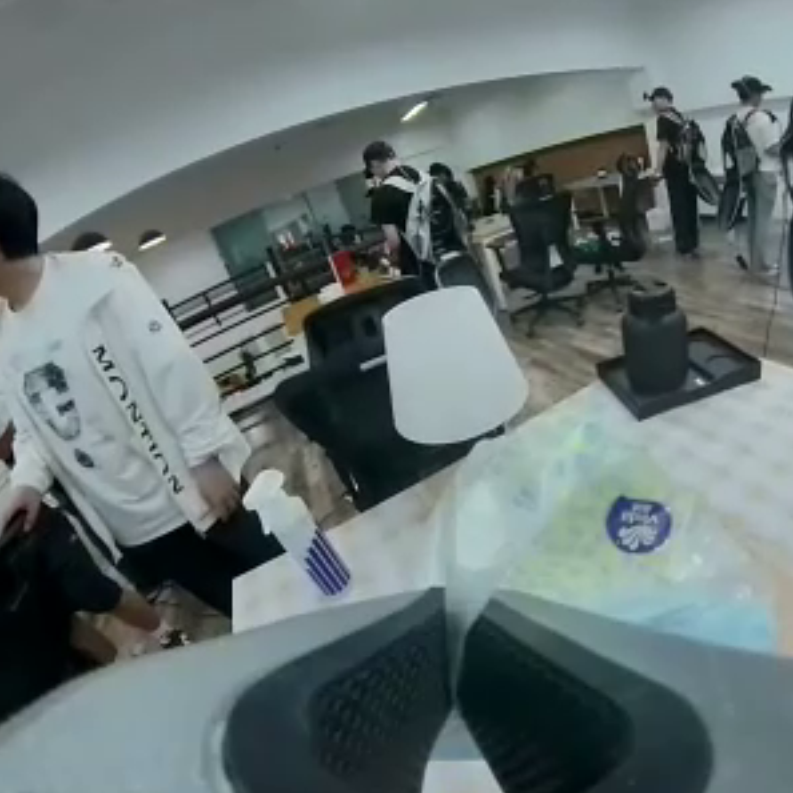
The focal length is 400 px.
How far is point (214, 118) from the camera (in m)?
2.489
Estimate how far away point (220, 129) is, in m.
2.538
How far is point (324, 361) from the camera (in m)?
0.829
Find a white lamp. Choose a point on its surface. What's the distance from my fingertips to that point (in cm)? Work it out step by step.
Where the fingertips would meet: pixel (487, 581), depth ≈ 11.0 cm
White lamp: pixel (457, 383), depth ≈ 53.9 cm
Forward = object depth - fingertip depth = 53.9 - 11.0 = 42.9 cm
Right of the fingertips ≈ -1.0 cm
Down from the fingertips ≈ -7.1 cm
Straight-line distance = √(forward² + right² + down²) = √(42.9² + (-1.0)² + (-7.1)²) = 43.5 cm
